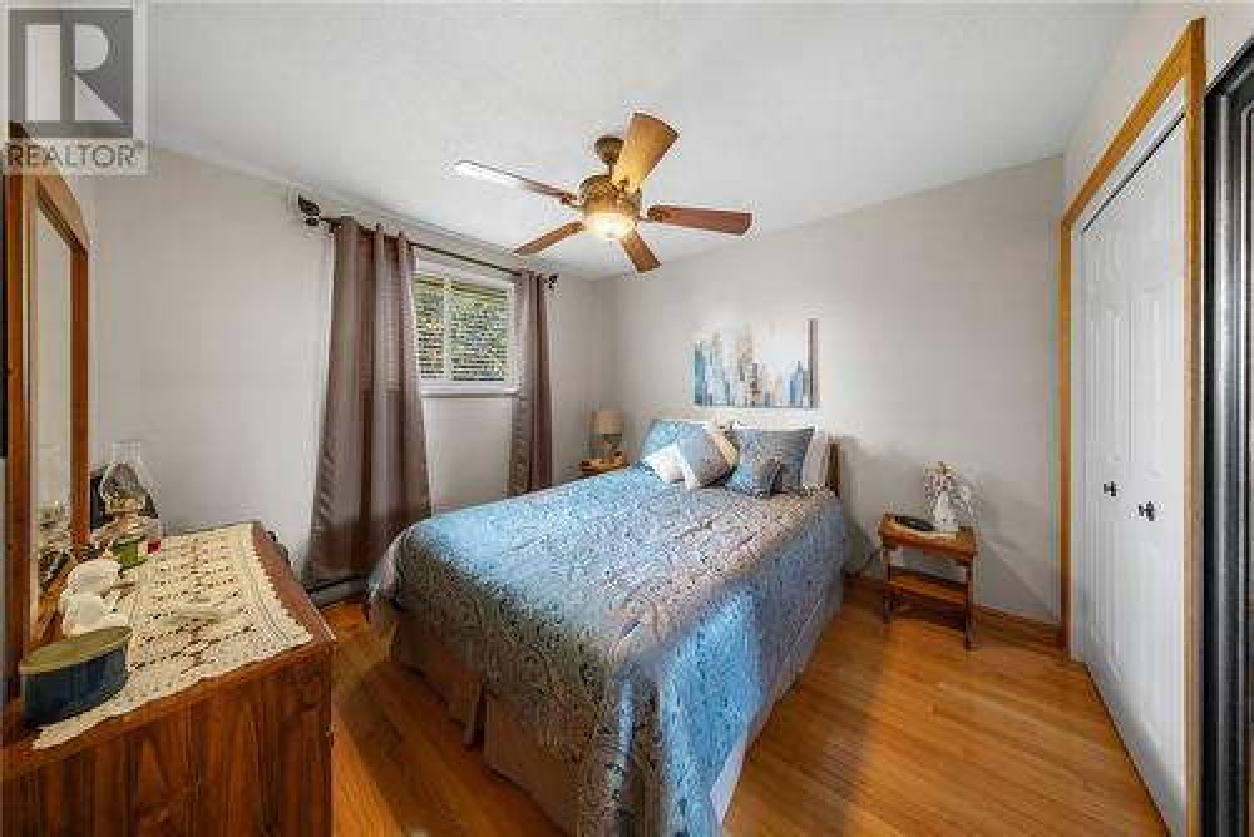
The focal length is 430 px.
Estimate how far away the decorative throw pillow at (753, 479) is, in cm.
250.6
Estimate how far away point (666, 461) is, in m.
2.912
